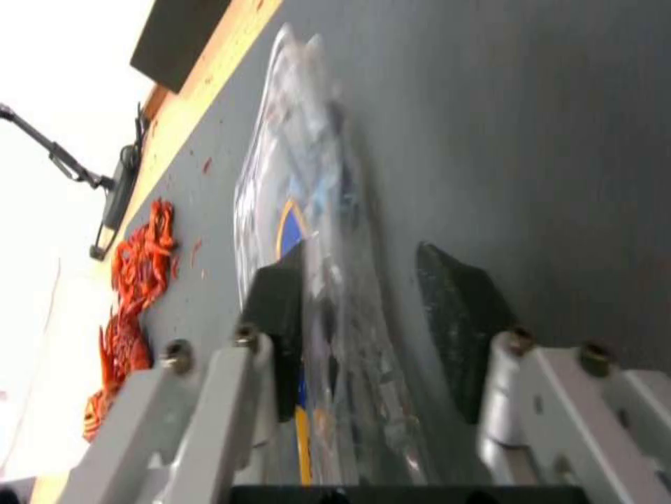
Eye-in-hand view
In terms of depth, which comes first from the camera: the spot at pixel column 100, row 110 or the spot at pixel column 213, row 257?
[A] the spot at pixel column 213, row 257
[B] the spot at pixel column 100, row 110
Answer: [A] the spot at pixel column 213, row 257
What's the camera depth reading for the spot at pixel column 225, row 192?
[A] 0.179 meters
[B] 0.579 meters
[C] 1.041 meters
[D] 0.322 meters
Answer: [D] 0.322 meters
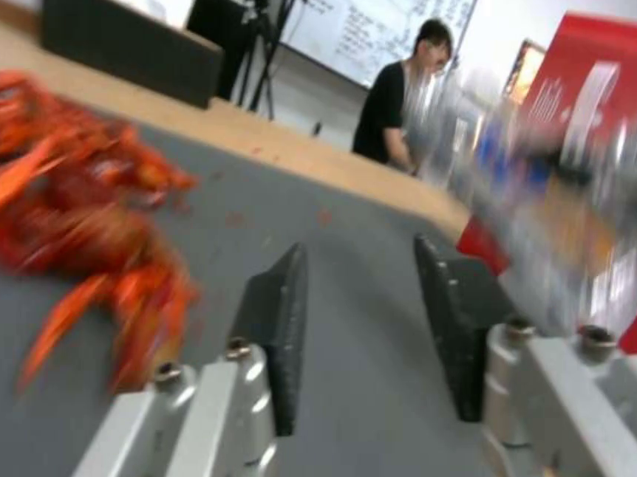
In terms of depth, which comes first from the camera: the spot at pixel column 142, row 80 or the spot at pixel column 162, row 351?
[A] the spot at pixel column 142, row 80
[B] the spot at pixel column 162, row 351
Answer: [B] the spot at pixel column 162, row 351
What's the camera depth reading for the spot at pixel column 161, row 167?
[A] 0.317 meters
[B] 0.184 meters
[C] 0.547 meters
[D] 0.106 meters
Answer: [A] 0.317 meters
